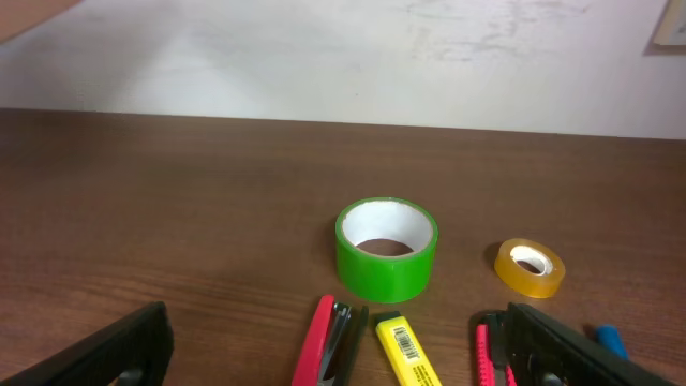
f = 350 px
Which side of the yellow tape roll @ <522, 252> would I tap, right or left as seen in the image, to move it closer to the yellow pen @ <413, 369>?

right

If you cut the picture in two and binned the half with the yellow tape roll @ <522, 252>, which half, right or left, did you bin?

right

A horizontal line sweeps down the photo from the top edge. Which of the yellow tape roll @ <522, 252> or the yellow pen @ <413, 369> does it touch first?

the yellow tape roll

